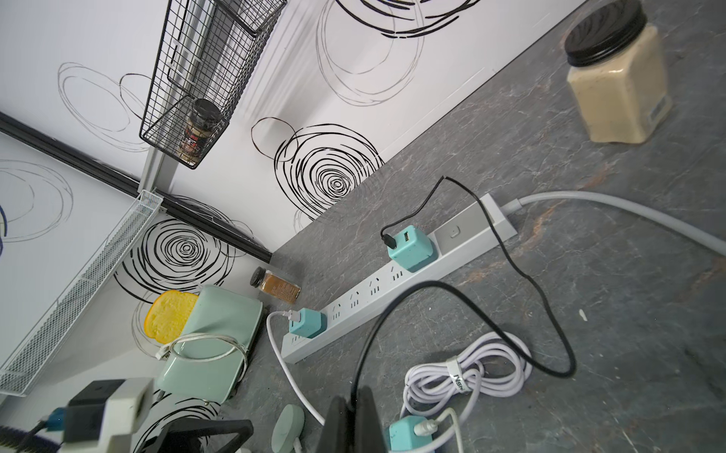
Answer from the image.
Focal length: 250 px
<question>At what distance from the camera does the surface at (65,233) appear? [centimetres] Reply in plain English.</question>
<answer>Seen from the camera, the surface at (65,233) lies at a depth of 59.8 centimetres.</answer>
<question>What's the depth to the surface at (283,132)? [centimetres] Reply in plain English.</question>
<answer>The surface at (283,132) appears at a camera distance of 65.4 centimetres.</answer>
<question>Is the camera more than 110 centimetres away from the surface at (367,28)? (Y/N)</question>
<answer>N.</answer>
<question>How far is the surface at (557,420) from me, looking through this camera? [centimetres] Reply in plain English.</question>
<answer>The surface at (557,420) lies at roughly 18.8 centimetres from the camera.</answer>
